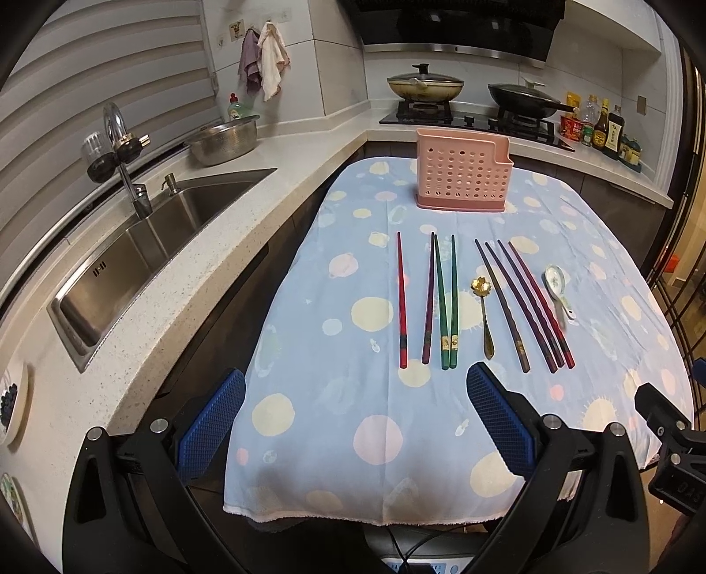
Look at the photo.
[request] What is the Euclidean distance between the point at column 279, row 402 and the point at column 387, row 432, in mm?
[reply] 112 mm
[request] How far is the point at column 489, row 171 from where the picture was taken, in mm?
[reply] Its depth is about 417 mm.
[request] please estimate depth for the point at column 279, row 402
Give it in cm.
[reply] Depth: 25.2 cm.
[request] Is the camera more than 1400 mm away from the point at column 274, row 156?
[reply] Nope.
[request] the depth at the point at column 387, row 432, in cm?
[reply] Looks like 22.2 cm.
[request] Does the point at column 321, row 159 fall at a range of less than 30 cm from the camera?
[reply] Nope.
